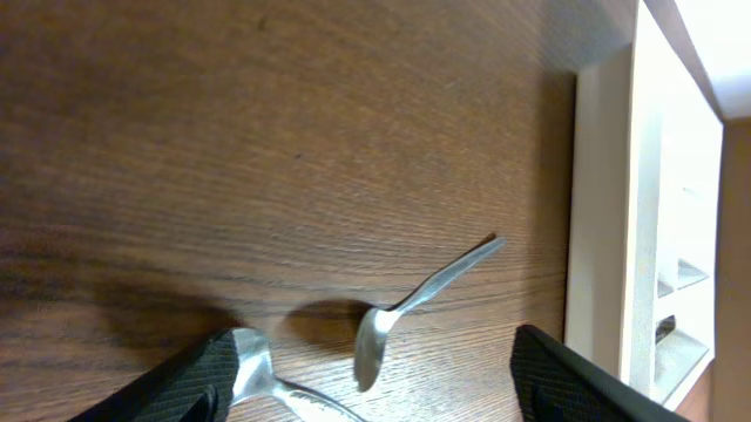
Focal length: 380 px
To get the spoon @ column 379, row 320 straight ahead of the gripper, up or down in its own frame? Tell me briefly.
Move the gripper down.

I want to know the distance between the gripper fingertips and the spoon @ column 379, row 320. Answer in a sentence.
The separation between the fingertips and the spoon @ column 379, row 320 measures 3.0 inches.

